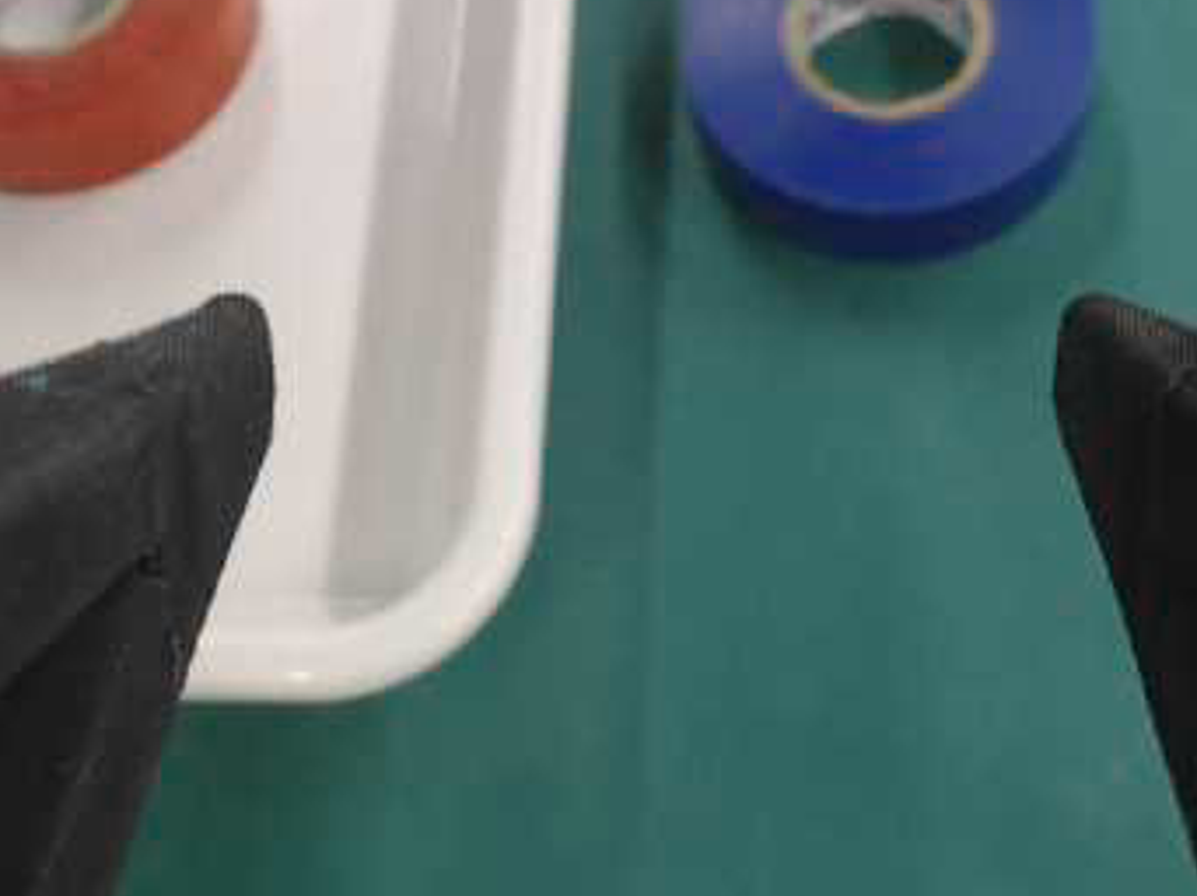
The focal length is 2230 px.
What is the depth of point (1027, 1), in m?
0.398
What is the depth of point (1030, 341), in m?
0.387
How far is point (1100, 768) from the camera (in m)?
0.350
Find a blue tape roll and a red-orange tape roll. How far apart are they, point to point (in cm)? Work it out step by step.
Blue tape roll: at (918, 176), depth ≈ 38.4 cm
Red-orange tape roll: at (54, 1), depth ≈ 43.2 cm
Gap in the image plane ≈ 16.5 cm
Depth gap = 43.2 − 38.4 = 4.8 cm
Distance = √(gap in the image plane² + depth gap²) = √(16.5² + 4.8²) = 17.2 cm
